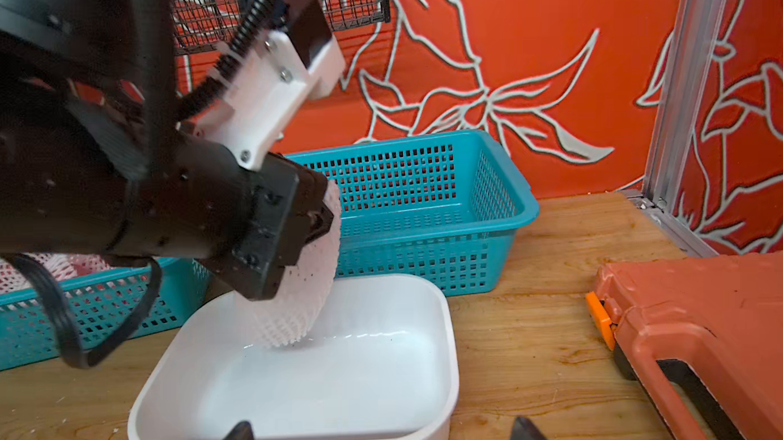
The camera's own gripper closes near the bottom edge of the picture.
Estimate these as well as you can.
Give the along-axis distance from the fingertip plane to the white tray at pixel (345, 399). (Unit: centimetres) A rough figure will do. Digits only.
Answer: 18
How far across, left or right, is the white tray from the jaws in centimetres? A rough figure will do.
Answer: left 4
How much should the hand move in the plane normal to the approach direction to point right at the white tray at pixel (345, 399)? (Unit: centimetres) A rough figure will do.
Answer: left 4, then down 20
